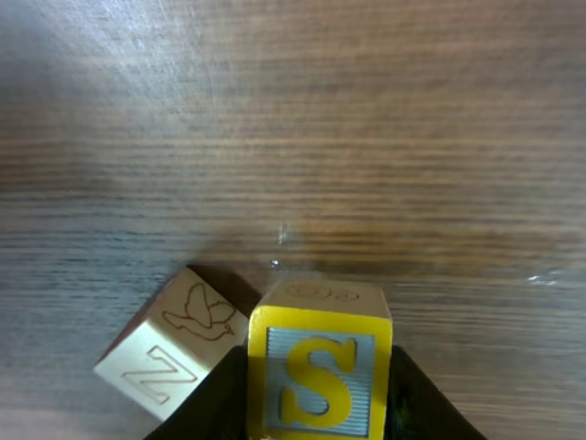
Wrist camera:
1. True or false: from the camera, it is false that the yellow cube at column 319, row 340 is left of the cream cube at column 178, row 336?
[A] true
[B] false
A
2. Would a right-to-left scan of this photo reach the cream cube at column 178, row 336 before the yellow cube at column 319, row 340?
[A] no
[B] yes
A
